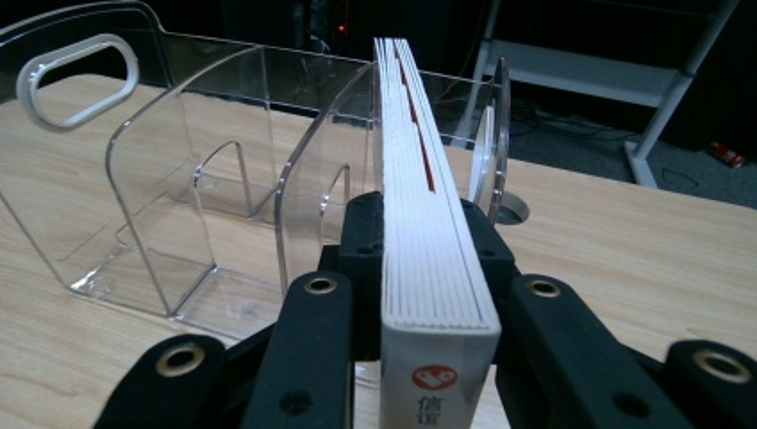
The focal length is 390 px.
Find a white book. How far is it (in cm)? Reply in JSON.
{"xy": [440, 320], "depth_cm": 6.3}
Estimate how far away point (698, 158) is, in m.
1.71
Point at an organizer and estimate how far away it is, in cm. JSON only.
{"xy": [190, 159], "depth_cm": 21.8}
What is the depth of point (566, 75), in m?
1.59
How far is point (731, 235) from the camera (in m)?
0.34
